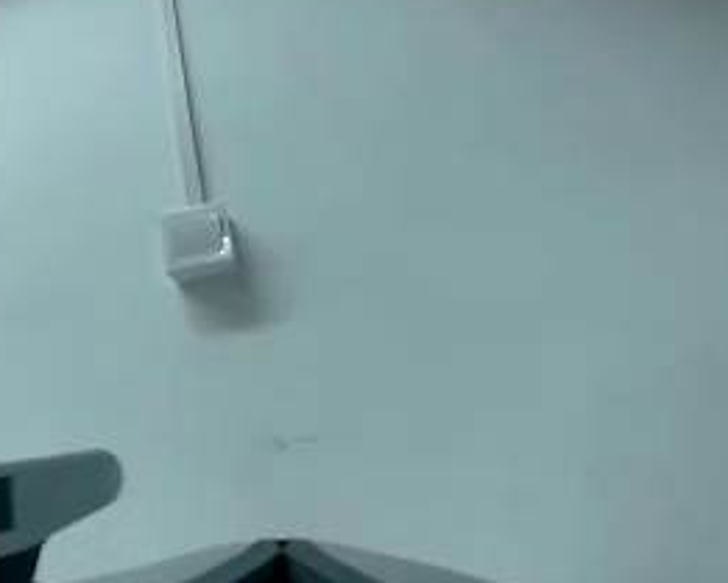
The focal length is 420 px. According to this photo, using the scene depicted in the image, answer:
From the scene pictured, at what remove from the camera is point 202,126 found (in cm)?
58.1

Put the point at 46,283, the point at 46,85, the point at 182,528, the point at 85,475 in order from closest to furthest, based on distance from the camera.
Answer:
the point at 85,475, the point at 182,528, the point at 46,283, the point at 46,85

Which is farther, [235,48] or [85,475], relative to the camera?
[235,48]

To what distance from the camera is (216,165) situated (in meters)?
0.56

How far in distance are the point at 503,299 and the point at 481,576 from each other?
0.35m

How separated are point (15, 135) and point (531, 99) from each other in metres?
0.87

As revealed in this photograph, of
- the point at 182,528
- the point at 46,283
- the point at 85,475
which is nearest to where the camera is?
the point at 85,475

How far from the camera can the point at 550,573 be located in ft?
1.56

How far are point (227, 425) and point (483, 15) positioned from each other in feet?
2.73

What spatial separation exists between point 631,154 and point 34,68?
3.502 ft

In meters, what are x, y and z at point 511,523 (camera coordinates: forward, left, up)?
(0.488, -0.196, -0.285)

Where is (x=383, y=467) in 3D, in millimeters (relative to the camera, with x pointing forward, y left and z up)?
(484, -28, -209)

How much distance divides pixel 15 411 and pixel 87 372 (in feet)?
0.41

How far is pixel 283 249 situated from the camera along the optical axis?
542 mm

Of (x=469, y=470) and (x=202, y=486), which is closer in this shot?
(x=202, y=486)

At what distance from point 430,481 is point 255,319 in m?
0.29

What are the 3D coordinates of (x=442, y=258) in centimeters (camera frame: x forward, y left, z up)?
(57.4, -10.5, 4.5)

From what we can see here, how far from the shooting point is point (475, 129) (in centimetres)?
64.7

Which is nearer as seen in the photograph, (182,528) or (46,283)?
(182,528)

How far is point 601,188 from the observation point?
2.152 ft

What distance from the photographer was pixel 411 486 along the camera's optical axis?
1.583ft

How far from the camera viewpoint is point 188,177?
54.8 centimetres

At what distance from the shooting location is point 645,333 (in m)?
0.59
